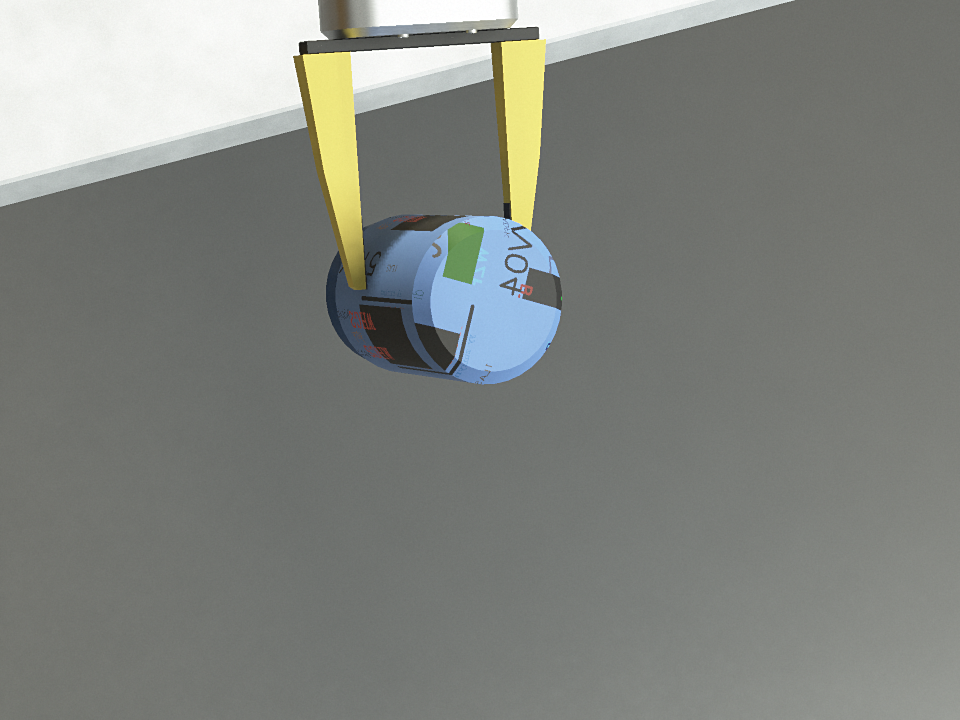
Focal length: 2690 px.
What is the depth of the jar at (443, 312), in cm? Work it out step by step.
True span ~ 7.2 cm
Edges: (441, 378), (446, 215)
Span in pixels = sqrt((446 - 441)**2 + (378 - 215)**2) = 163 px
Distance = focal length * true span / span in pixels = 2690 * 7.2 / 163 = 118.8 cm
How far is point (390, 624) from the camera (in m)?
2.465
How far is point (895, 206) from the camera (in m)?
2.648
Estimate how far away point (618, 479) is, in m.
2.527
